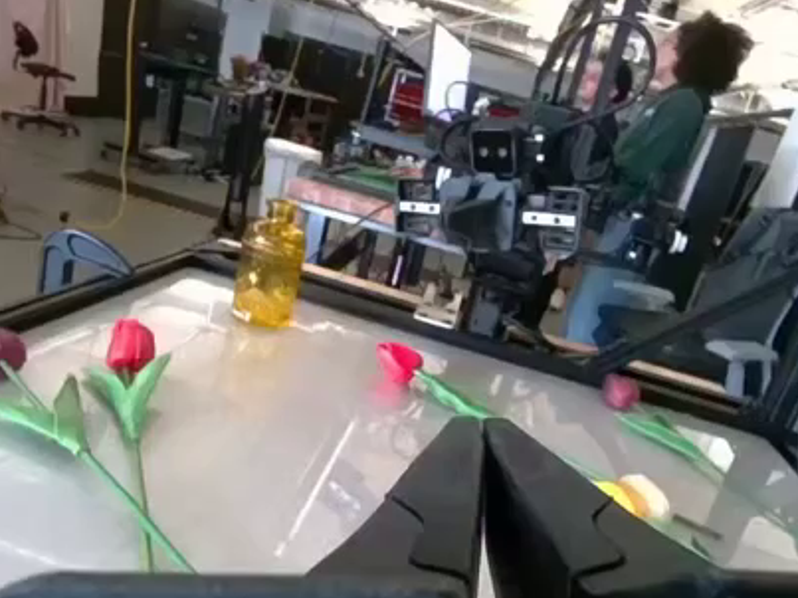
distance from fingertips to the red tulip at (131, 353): 43.2 centimeters
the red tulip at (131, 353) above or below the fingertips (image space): Above
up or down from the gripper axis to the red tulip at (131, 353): Down
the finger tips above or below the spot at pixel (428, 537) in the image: Above
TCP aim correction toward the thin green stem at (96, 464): Left: 20.1 centimeters, down: 13.6 centimeters
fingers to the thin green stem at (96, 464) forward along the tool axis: 22.2 centimeters
